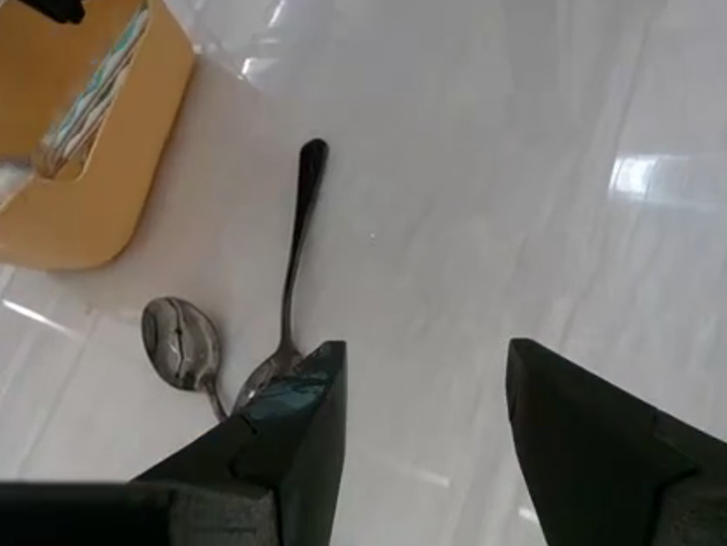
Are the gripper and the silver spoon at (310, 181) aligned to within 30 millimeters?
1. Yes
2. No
2
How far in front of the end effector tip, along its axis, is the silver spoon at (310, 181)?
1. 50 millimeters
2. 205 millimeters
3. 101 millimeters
2
